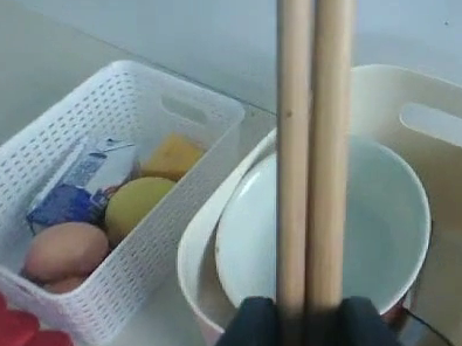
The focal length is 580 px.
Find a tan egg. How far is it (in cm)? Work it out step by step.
Position in the image: (67, 249)
Opposite edges: (59, 225), (68, 276)
Size in pixels = sqrt((68 - 59)^2 + (276 - 225)^2) = 52 px
Actual size ≈ 4.0 cm
Depth = focal length * actual size / size in pixels = 580 * 4.0 / 52 = 44.6 cm
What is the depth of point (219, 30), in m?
0.589
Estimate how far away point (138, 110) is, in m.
0.566
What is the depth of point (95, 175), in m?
0.491
